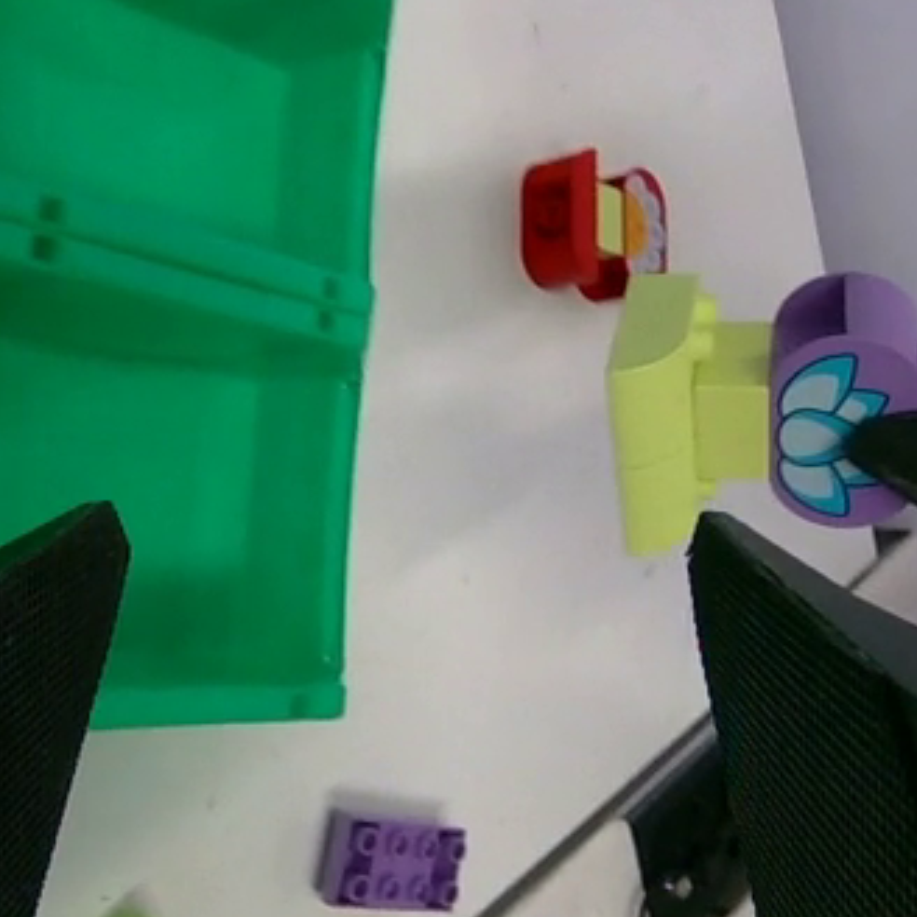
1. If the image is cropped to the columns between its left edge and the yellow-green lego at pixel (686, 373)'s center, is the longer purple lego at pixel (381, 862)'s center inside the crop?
yes
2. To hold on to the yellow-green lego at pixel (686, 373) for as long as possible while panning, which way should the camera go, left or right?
right
